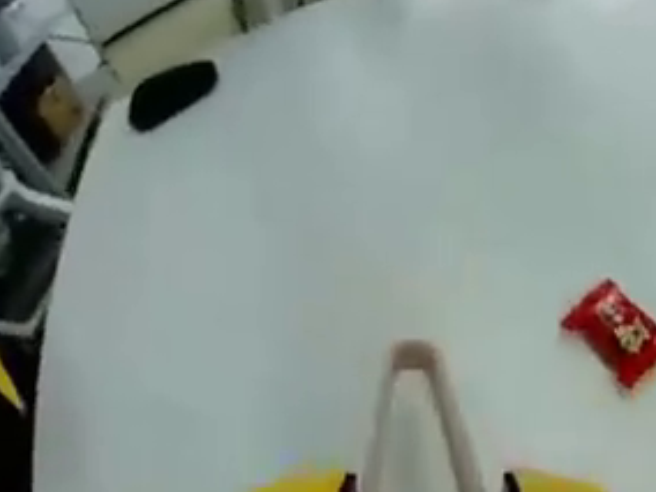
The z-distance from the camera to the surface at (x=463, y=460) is 16 centimetres.
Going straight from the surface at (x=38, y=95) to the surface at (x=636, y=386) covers 262 centimetres.
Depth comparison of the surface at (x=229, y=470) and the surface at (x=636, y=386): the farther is the surface at (x=229, y=470).
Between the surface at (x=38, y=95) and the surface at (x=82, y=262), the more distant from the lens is the surface at (x=38, y=95).
